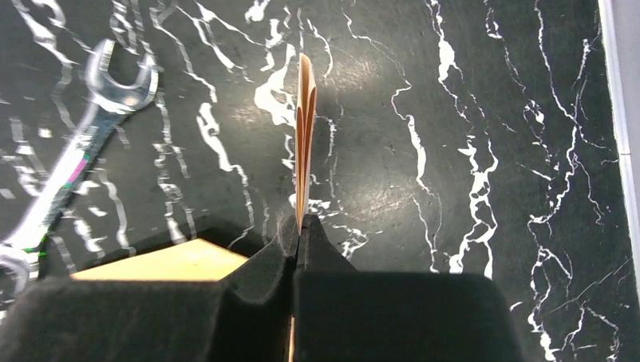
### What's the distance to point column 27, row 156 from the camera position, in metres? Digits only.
0.259

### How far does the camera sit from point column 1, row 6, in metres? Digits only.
0.236

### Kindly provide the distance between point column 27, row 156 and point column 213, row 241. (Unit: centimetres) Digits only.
15.3

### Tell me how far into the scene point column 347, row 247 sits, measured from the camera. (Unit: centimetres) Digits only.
27.9

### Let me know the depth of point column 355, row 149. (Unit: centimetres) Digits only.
26.1

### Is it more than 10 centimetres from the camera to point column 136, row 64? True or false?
true

